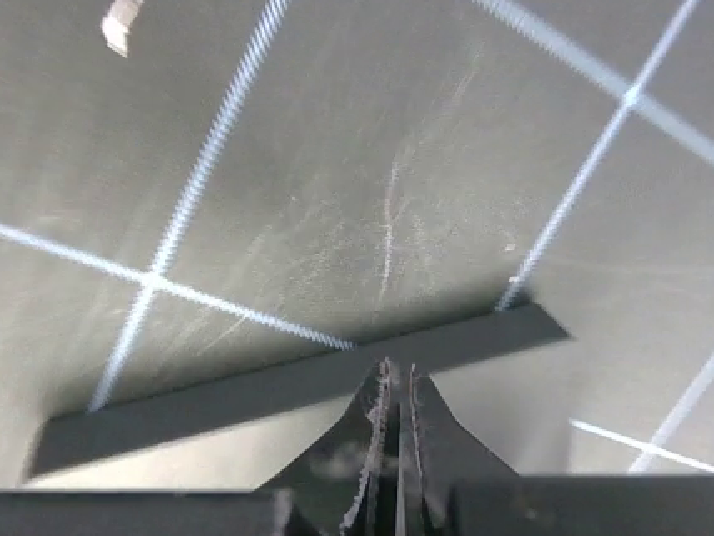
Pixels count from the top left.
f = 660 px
> What is the Euclidean distance between the surface at (39, 326) and the surface at (594, 111)? Use mm. Roughly is fine. Spell it out.
One hundred seventy-three millimetres
> So how far away from us is the surface at (249, 476) in this picture? Use mm. Roughly is fine. Spell it out.
Two hundred four millimetres
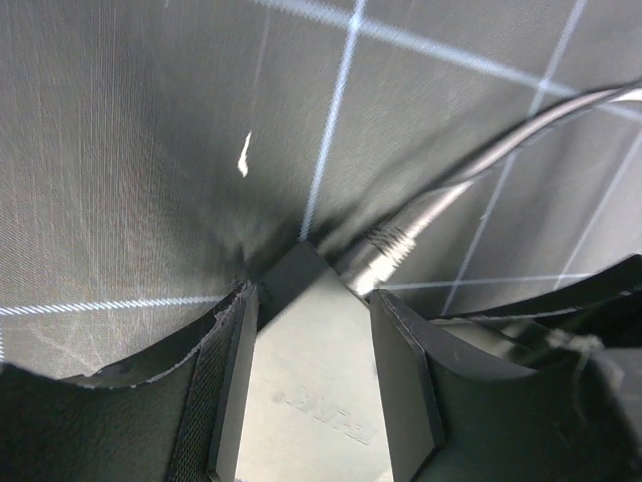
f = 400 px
> What is the Euclidean distance between the surface at (354, 179) and the surface at (30, 378)? Use mm. Roughly is fine. Spell it out.
One hundred thirty-eight millimetres
> So how far away from us is the surface at (354, 179) in this picture? Use mm. Roughly is fine. Spell it out.
One hundred sixty-three millimetres
